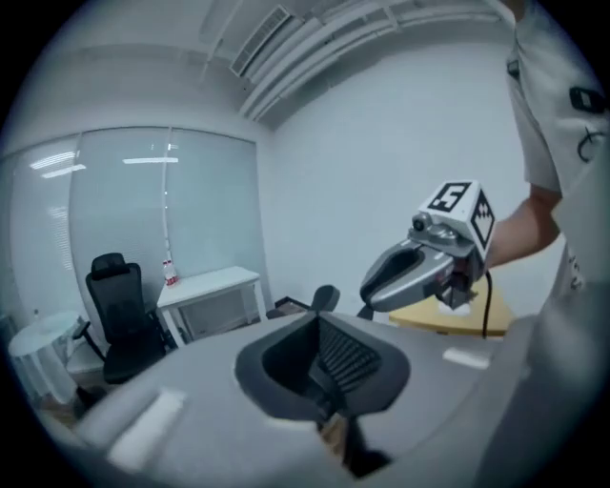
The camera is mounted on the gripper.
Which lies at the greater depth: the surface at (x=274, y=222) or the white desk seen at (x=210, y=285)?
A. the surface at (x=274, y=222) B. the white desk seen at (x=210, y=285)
A.

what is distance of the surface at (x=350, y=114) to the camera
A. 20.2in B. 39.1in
B.

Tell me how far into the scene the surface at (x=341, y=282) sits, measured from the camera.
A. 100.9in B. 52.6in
B.

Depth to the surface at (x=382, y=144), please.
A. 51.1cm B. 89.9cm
B.

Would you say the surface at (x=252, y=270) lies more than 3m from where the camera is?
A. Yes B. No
B.

